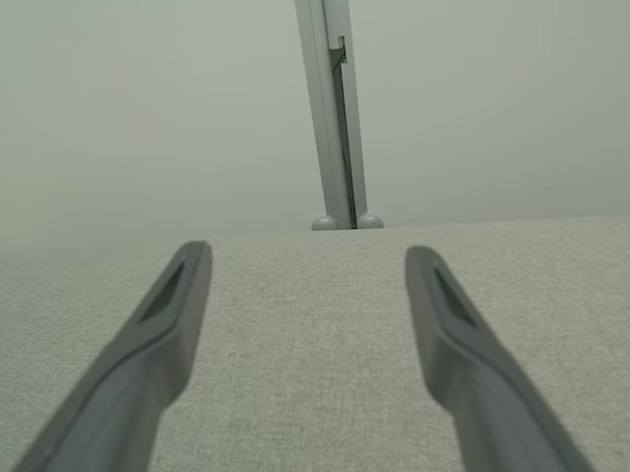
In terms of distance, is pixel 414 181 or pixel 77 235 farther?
pixel 77 235

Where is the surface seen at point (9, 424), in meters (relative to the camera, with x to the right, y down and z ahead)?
(-0.170, 0.105, 0.268)

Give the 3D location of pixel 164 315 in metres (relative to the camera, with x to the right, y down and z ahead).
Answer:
(-0.026, 0.014, 0.084)

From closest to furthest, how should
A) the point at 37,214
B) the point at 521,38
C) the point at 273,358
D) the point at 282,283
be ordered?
the point at 273,358, the point at 282,283, the point at 521,38, the point at 37,214

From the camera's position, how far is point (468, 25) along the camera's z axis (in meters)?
0.587

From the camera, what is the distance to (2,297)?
404 millimetres

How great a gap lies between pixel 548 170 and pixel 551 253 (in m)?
0.342

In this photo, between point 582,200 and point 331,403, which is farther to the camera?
point 582,200

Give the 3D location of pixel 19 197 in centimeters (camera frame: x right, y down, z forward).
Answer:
(-50.0, -6.6, 81.8)

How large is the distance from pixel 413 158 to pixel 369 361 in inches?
17.83

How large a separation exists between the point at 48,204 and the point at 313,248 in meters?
0.604

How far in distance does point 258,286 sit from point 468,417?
11.63 inches

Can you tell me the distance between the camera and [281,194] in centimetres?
73.5

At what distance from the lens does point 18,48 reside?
0.695m

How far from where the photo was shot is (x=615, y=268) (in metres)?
0.326

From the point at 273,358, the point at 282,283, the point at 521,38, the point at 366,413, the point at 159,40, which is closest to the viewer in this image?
the point at 366,413

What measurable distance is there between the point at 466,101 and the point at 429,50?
81mm

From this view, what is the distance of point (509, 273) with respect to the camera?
33.6 centimetres

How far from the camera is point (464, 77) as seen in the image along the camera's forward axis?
2.019 ft

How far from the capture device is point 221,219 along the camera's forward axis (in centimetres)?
77.2

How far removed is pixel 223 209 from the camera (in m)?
0.763

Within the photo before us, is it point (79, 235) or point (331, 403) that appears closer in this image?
point (331, 403)

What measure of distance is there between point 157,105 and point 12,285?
1.192 ft
